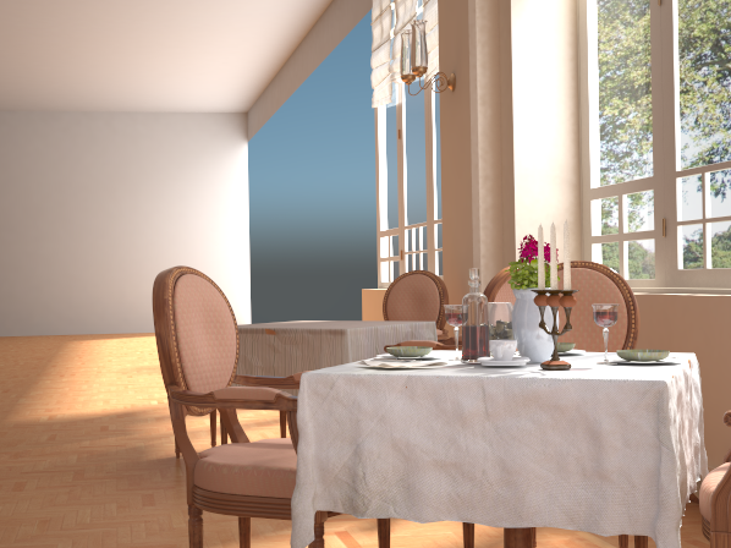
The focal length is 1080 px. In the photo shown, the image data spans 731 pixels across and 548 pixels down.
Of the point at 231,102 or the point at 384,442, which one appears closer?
the point at 384,442

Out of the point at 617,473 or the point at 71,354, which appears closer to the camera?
the point at 617,473

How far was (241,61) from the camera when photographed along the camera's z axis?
15.3 m

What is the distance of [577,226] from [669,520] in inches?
141

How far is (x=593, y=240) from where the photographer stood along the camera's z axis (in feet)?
17.9

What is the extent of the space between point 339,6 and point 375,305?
13.2 ft

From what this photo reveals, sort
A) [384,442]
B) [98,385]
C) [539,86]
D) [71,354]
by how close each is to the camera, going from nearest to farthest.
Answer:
[384,442]
[539,86]
[98,385]
[71,354]

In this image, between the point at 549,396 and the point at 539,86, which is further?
the point at 539,86

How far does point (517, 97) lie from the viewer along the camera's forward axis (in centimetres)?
553

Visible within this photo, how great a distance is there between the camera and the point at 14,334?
61.9 ft

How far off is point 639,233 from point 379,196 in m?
4.89

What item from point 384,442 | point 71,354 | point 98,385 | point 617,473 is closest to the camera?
point 617,473

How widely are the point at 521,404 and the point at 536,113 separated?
11.6 feet

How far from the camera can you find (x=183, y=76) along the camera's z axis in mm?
16206

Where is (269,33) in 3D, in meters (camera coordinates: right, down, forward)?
(-1.21, -3.02, 13.59)

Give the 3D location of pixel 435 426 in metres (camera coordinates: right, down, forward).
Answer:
(0.15, 0.32, 2.30)

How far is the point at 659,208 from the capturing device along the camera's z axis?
190 inches

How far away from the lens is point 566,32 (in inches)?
220

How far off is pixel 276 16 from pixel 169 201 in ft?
24.4

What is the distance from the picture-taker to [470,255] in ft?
18.9

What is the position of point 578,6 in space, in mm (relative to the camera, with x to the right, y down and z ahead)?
(1075, -1352, 5583)

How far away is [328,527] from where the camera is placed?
387 cm

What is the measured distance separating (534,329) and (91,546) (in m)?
1.86
